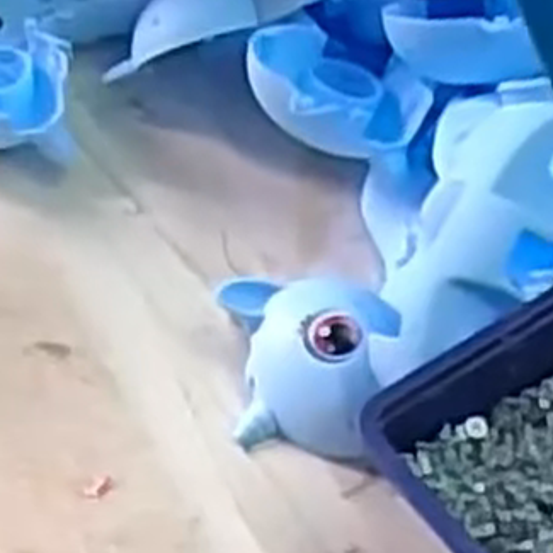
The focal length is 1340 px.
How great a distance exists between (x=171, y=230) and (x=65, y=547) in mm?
159

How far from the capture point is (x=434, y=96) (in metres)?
0.534

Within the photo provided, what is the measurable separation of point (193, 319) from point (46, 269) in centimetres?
6.5

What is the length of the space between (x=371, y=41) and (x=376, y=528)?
221 mm

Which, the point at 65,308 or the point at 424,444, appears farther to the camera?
the point at 65,308

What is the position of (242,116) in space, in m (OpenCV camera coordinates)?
(-0.015, -0.068, 0.578)

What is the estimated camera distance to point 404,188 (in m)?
0.525

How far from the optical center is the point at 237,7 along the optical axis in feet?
1.847

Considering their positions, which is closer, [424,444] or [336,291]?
[424,444]

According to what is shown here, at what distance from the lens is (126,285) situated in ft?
1.698

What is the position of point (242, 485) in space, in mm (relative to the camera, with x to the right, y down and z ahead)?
(-12, 72, 459)

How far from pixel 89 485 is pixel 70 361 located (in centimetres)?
5.9

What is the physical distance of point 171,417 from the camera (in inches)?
18.76

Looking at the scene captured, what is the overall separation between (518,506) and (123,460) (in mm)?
135

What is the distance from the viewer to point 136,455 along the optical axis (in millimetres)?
464

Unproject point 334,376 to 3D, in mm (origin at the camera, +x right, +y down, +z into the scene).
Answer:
(20, 35, 468)

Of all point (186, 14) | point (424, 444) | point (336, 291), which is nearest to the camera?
point (424, 444)

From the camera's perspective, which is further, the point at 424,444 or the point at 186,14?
the point at 186,14

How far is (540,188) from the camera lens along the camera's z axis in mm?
448

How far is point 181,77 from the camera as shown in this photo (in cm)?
57.6

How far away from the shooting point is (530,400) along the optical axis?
443 millimetres

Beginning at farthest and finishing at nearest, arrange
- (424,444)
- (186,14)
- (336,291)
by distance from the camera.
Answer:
(186,14) > (336,291) > (424,444)

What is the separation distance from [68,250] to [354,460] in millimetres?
147
